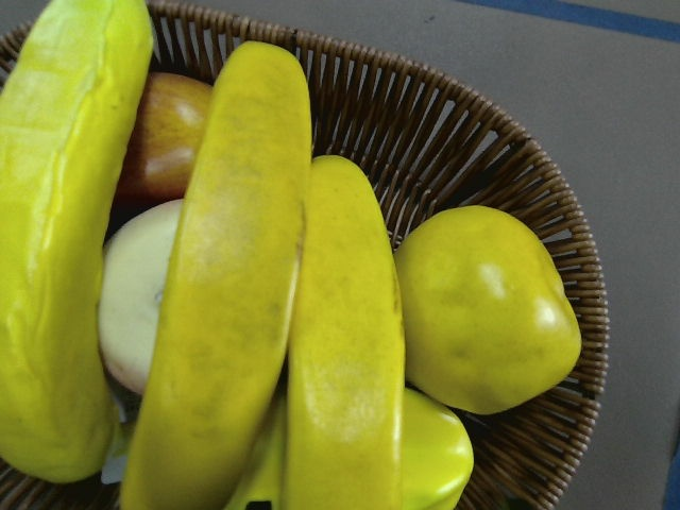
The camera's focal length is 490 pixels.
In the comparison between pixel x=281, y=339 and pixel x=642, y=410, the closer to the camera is pixel x=281, y=339.
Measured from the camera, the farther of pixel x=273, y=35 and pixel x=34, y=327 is pixel x=273, y=35.
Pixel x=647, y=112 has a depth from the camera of 24.1 cm.
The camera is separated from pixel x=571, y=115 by 24.3 cm.
